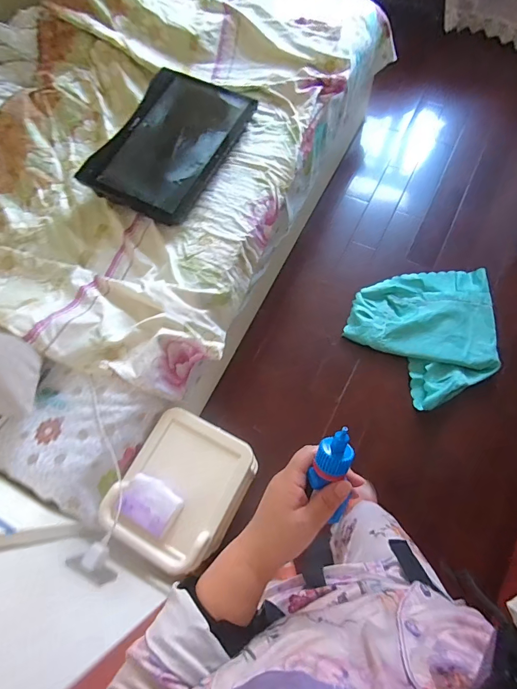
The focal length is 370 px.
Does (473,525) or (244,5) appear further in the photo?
(244,5)

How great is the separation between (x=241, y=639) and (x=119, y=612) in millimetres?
410

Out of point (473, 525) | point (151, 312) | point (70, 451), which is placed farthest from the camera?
point (473, 525)

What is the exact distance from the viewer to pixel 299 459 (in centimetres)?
34.8

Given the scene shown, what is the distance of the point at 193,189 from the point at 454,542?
1364 millimetres

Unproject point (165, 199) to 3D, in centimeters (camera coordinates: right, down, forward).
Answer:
(-27.6, -42.9, 111.1)

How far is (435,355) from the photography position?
1.355 meters

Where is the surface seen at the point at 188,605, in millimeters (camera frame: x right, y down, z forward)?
(-61, 228, 312)

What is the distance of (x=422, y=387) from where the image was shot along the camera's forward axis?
134.6 centimetres

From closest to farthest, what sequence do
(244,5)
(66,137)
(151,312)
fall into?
(151,312), (66,137), (244,5)

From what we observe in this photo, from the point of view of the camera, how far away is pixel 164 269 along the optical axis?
107.5 cm

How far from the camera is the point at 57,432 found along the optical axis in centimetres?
89.0

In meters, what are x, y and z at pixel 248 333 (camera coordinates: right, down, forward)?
(-0.040, -0.043, 1.463)

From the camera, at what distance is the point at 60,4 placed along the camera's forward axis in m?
1.319

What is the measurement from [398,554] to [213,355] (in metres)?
0.633

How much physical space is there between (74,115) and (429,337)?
1.495 meters

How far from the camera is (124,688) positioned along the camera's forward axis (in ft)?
0.924

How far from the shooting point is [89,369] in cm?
96.4

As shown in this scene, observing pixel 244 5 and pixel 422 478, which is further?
pixel 244 5

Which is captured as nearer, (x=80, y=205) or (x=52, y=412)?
(x=52, y=412)

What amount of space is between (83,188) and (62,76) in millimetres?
428

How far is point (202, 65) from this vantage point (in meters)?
1.433

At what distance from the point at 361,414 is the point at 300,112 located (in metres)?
1.049
